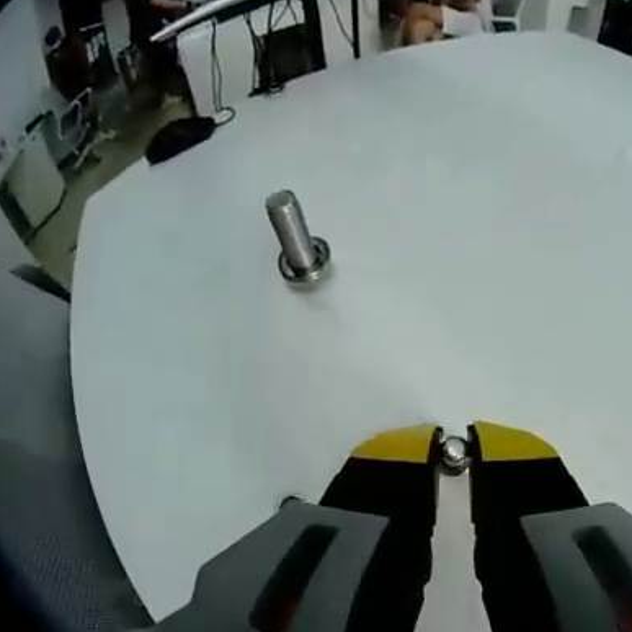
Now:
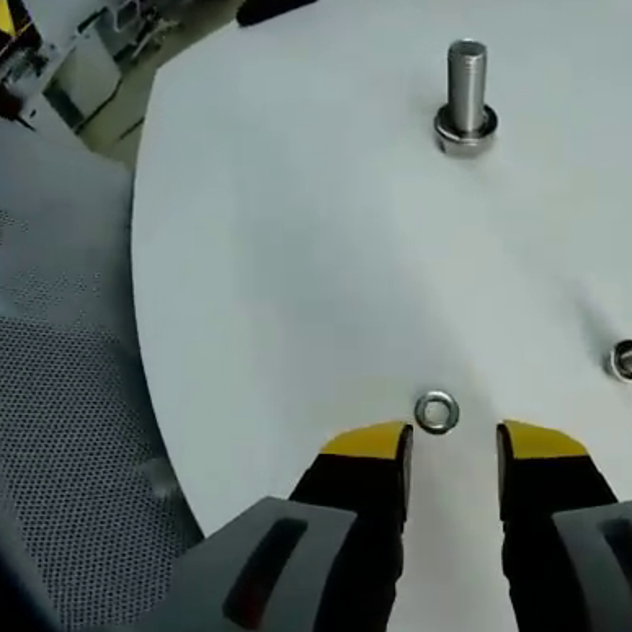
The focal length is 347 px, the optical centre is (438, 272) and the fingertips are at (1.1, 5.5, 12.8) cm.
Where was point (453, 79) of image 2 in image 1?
[278, 227]
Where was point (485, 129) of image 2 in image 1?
[320, 261]
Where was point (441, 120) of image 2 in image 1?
[284, 260]
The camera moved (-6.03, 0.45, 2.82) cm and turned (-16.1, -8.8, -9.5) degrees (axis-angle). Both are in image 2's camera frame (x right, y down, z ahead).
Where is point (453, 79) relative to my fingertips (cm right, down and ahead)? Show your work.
Match in image 1: (278, 227)
Lens distortion: too large to triangulate
Depth ~ 14.7 cm
Right of the camera ~ 0.7 cm
Down from the camera ~ -9.2 cm
From the fingertips = (right, down, depth) - fingertips = (0.7, -9.2, 14.7) - (1.1, 5.5, 12.8) = (-0.4, -14.7, 1.9) cm
Between the fingers? no
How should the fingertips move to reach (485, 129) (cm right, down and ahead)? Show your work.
Match in image 1: (320, 261)
Lens distortion: too large to triangulate
Depth ~ 17.6 cm
Right of the camera ~ 2.6 cm
Down from the camera ~ -7.7 cm
From the fingertips = (right, down, depth) - fingertips = (2.6, -7.7, 17.6) - (1.1, 5.5, 12.8) = (1.5, -13.2, 4.8) cm
Between the fingers? no
